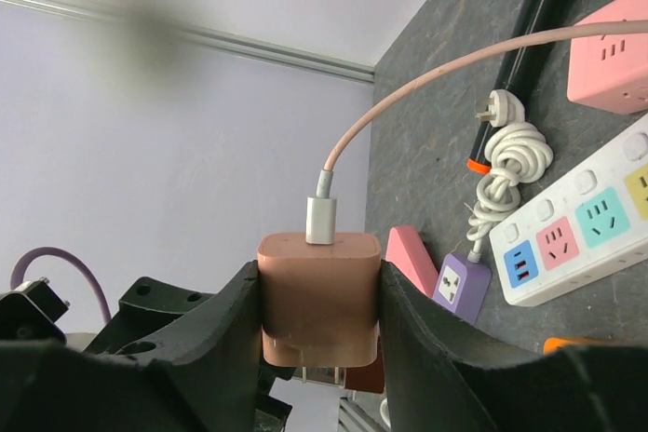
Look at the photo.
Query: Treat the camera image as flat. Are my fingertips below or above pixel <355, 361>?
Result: Above.
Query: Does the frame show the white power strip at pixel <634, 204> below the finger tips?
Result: No.
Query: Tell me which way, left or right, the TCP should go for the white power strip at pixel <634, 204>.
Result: Right.
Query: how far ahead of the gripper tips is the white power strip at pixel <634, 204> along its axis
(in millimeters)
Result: 94 mm.
